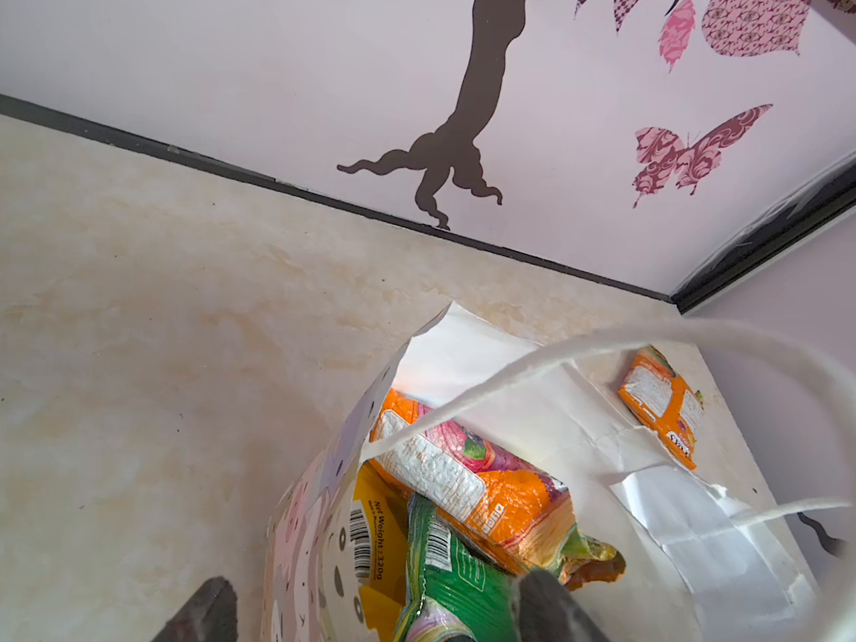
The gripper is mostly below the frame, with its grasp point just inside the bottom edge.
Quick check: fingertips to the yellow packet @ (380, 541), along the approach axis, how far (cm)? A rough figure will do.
Approx. 11 cm
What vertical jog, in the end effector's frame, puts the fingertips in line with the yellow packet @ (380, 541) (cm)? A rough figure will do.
Down by 11 cm
